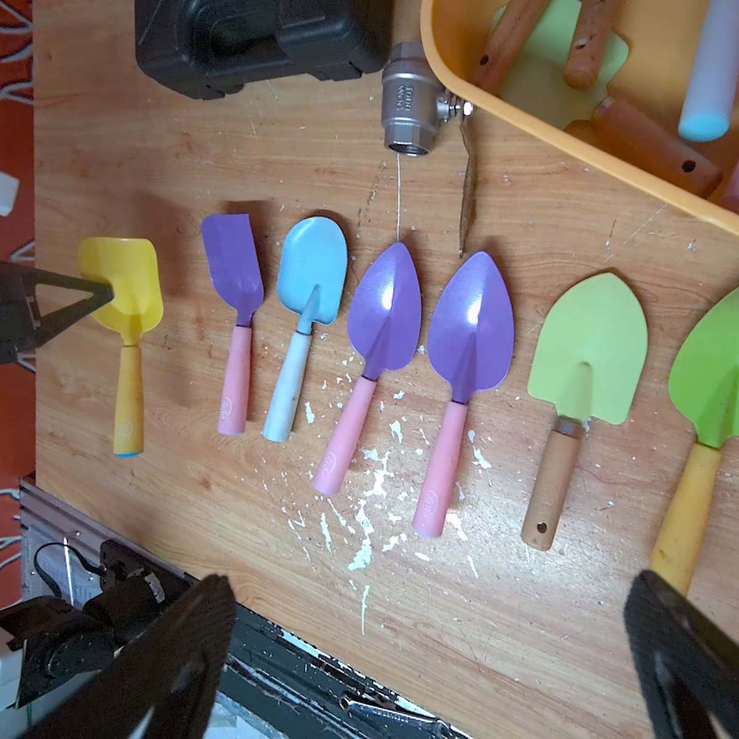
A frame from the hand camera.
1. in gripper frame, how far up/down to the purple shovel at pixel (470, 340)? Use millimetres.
48 millimetres down
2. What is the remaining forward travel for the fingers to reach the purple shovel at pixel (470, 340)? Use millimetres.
245 millimetres
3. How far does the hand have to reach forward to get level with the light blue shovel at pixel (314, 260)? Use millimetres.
317 millimetres
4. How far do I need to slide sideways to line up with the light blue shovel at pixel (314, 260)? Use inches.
4.4 inches to the left
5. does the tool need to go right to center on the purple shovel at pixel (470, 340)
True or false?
True
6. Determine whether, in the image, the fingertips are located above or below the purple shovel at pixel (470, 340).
Below
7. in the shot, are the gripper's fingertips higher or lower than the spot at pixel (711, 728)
Higher
